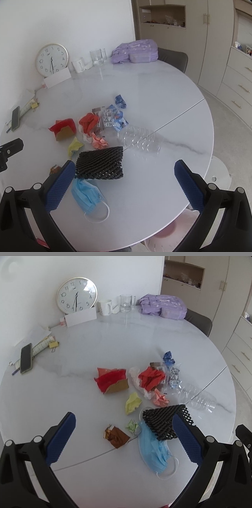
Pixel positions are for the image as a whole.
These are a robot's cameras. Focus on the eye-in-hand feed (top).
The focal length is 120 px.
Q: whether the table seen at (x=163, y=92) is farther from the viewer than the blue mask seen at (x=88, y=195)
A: Yep
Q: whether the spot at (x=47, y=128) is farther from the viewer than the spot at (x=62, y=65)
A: Nope
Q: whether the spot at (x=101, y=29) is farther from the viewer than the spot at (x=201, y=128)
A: Yep
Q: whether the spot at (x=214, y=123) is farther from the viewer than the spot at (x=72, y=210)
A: Yep
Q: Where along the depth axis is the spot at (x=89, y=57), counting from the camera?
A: 753 millimeters.
